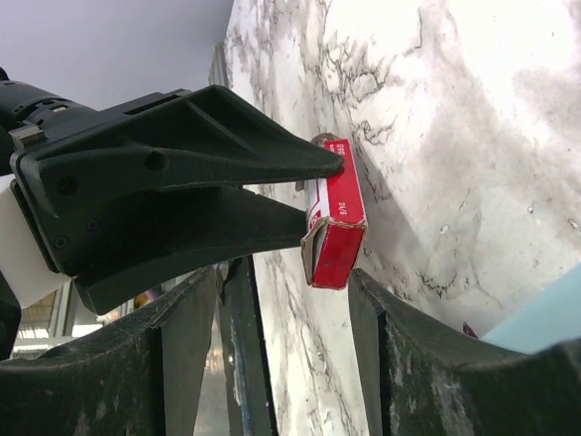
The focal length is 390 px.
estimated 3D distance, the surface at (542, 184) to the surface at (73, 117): 201 mm
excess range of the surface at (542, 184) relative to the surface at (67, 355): 40 mm
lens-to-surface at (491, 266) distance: 124 mm
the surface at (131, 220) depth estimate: 188 mm
